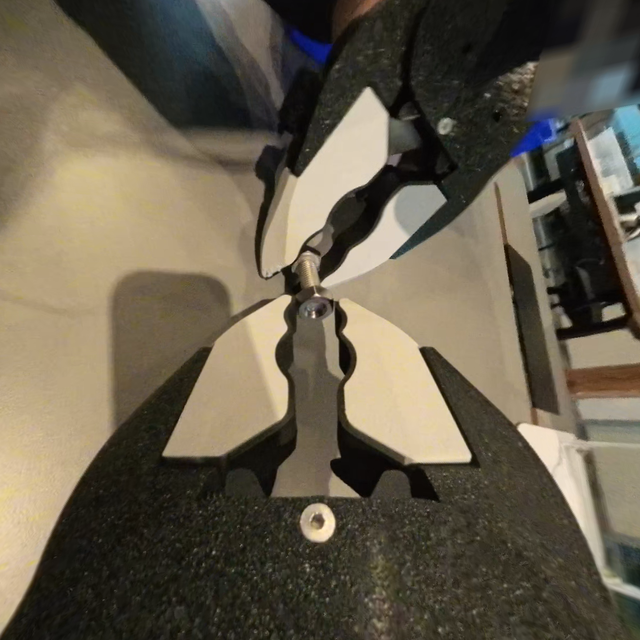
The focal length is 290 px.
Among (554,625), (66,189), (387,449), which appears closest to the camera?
(554,625)

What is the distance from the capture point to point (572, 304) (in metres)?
1.91

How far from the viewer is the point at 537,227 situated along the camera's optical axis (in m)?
3.72

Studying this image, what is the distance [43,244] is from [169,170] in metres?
0.07

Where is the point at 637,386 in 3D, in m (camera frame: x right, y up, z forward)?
(1.893, -0.399, 1.750)

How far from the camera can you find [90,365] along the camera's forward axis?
109mm

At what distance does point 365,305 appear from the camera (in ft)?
0.71

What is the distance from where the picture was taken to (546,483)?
5.8 centimetres

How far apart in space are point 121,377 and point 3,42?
14.0 centimetres

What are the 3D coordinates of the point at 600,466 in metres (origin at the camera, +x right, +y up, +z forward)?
(2.639, -1.383, 2.750)

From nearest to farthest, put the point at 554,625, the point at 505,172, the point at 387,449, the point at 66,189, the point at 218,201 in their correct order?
the point at 554,625 → the point at 387,449 → the point at 66,189 → the point at 218,201 → the point at 505,172

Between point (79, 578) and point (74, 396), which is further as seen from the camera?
point (74, 396)

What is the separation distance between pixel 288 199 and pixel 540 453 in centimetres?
40.2

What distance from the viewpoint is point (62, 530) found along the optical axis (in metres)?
0.05

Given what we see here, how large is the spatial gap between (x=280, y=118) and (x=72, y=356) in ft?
0.42

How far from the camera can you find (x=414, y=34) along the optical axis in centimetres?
9.8

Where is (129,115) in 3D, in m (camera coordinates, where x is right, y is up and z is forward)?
(-0.092, 0.098, 0.139)

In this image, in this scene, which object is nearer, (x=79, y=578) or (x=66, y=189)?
(x=79, y=578)

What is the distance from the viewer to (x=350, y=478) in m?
0.17

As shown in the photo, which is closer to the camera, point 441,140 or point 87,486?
point 87,486

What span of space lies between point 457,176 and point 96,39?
0.18 metres

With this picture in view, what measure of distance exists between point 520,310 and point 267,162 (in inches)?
16.38

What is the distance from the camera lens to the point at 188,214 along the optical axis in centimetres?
14.7
